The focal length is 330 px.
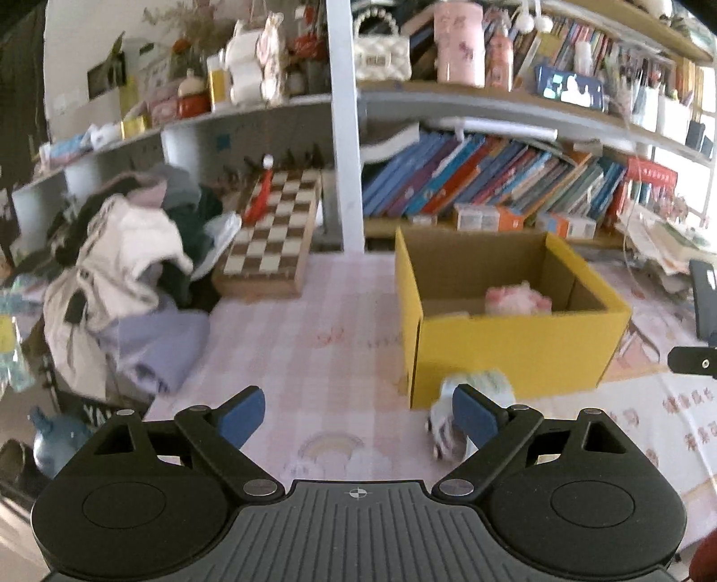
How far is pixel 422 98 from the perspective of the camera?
0.581 metres

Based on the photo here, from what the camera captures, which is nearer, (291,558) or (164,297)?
(291,558)

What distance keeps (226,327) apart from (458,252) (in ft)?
1.165

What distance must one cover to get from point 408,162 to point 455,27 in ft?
0.984

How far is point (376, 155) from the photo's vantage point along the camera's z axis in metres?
0.583

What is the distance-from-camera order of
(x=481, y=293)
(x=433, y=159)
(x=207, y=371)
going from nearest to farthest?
(x=207, y=371), (x=481, y=293), (x=433, y=159)

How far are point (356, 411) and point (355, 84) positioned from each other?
1.696ft

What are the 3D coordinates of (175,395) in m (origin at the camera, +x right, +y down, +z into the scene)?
(-0.225, 0.107, 0.355)

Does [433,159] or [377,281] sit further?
[433,159]

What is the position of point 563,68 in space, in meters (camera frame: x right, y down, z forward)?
(0.424, -0.498, 0.460)

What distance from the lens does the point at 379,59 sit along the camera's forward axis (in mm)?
457

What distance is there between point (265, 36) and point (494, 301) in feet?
1.778

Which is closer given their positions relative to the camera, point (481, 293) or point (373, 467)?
point (373, 467)

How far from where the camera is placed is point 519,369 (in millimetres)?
302

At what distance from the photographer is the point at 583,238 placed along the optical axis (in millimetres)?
617

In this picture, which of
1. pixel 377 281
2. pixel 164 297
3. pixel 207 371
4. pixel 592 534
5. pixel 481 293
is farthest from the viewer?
pixel 377 281

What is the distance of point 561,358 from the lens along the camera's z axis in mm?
295

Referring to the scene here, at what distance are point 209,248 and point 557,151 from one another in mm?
729

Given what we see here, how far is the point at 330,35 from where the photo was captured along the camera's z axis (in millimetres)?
420

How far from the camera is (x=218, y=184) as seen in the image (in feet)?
2.481

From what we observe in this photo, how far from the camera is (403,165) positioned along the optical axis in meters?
0.636

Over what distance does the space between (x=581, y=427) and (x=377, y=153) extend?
60.3 cm

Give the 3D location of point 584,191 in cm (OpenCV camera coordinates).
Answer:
(51.9, -27.1, 61.1)
